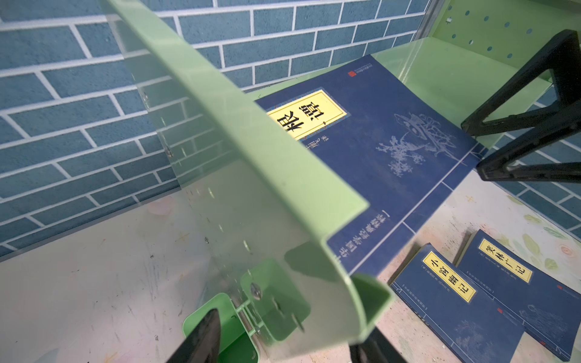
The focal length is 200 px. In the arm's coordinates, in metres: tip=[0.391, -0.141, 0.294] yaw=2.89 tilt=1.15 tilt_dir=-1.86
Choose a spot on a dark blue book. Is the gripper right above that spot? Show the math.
Dark blue book: at (390, 145)
Spot straight below the gripper: (267, 358)
Offset right in the picture ≈ 0.068 m
Offset up in the picture ≈ 0.085 m
Picture right, in the arm's axes = (cos(yaw), sin(yaw)) = (cos(2.89), sin(2.89)) = (-0.969, 0.249)
Picture up, in the arm's axes = (-sin(yaw), cos(yaw)) = (-0.249, -0.969)
Move = offset right · picture right + offset up · picture up = 0.068 · (-0.969, 0.249) + 0.085 · (-0.249, -0.969) = (-0.087, -0.065) m
Goal = tip + move = (0.391, -0.141) + (-0.087, -0.065) = (0.304, -0.206) m
Distance to move = √((-0.087)² + (-0.065)²) = 0.109 m
Lined up (within 0.02 m)? 0.109 ≥ 0.02, so no
